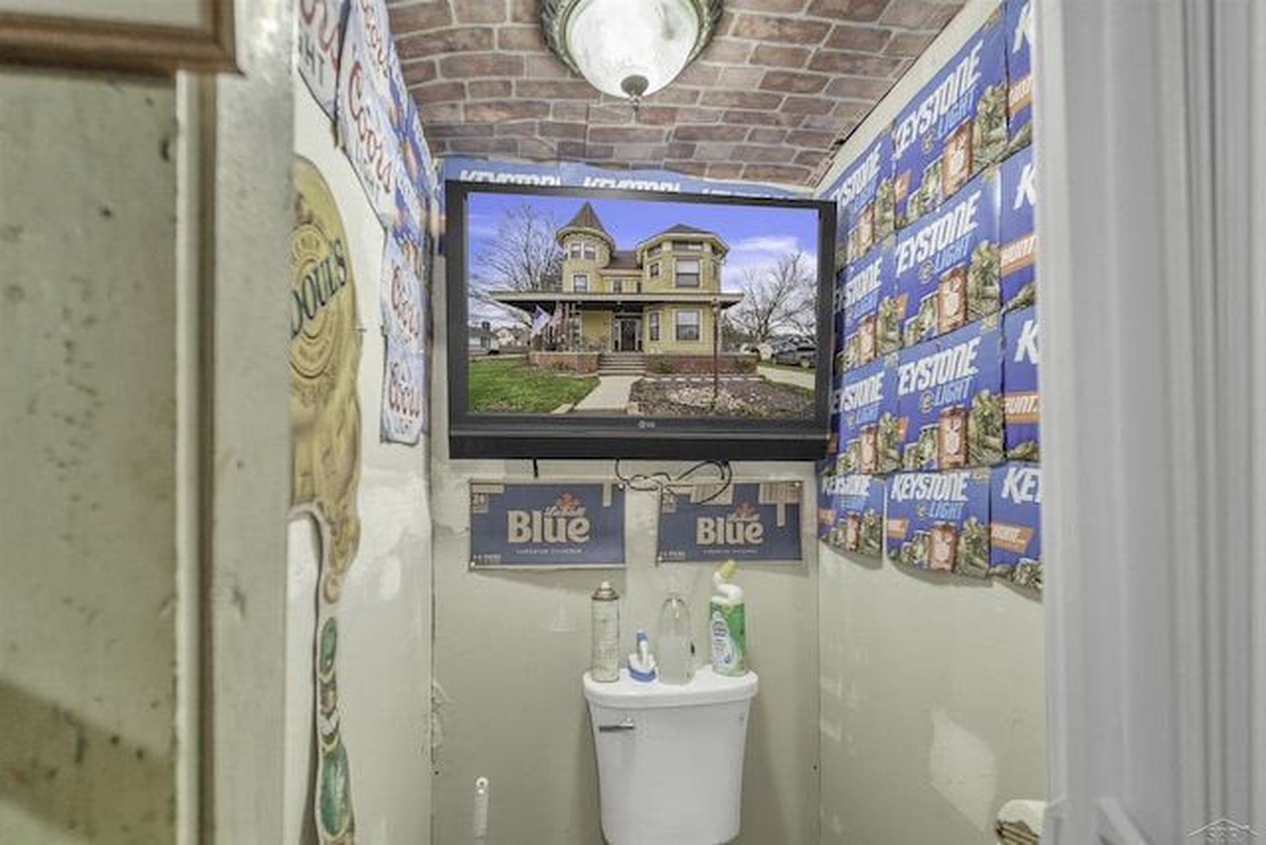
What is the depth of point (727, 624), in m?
1.74
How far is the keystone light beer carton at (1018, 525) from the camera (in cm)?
103.9
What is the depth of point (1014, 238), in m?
1.03
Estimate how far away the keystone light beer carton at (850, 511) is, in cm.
166.0
